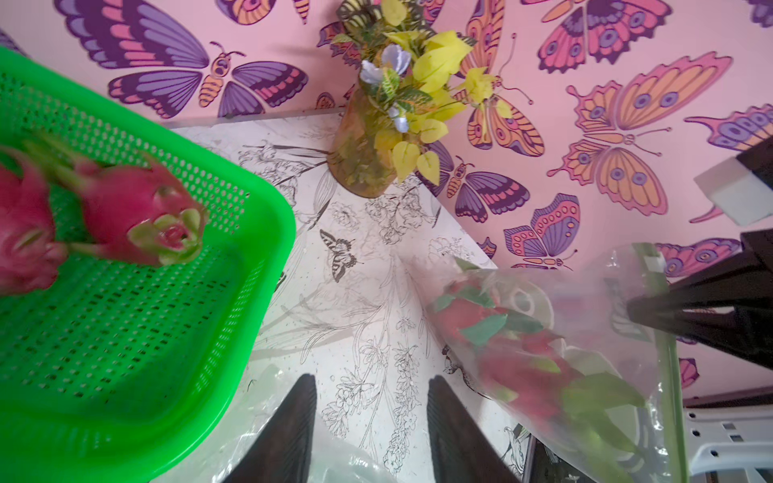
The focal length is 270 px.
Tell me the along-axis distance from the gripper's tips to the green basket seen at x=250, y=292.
15.8 cm.
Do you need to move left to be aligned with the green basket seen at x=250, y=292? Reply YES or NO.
YES.
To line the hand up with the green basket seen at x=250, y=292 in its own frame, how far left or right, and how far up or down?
12.4 cm to the left / 8.3 cm down.
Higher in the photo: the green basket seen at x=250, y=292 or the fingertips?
The green basket seen at x=250, y=292.
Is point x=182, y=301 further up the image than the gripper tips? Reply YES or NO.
YES.
